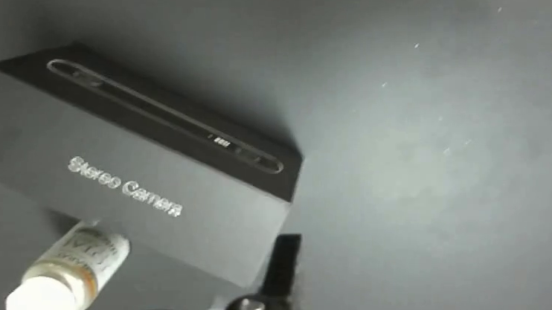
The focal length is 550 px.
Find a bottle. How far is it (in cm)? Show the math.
Pixel: (69, 276)
Endpoints: (42, 254), (91, 303)
Size in the image = sqrt((91 - 42)^2 + (303 - 254)^2) = 69 px
Physical size: about 5.2 cm
Distance = focal length * physical size / size in the image = 550 * 5.2 / 69 = 41.4 cm
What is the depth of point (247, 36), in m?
0.42
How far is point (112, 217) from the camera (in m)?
0.36
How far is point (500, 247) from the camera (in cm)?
48.7
